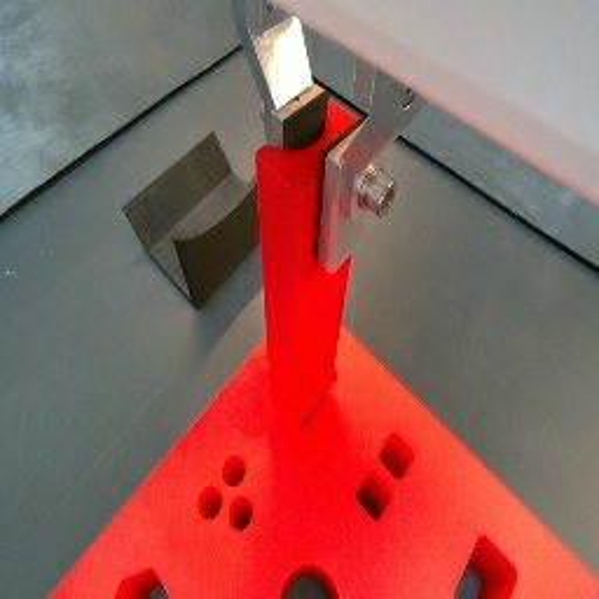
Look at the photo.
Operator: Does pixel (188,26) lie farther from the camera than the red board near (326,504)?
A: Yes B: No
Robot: A: Yes
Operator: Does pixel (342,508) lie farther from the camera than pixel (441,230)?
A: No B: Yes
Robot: A: No
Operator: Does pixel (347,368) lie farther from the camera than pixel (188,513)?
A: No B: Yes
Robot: B: Yes
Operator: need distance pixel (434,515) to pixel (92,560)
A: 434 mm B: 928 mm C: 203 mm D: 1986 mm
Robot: C: 203 mm
